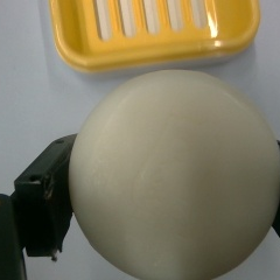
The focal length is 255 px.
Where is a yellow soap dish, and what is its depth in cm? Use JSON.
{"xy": [151, 35], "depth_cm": 18.3}
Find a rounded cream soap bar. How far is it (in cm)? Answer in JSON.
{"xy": [174, 180], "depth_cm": 6.0}
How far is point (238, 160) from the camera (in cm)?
6.1
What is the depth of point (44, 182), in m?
0.062
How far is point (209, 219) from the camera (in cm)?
6.2
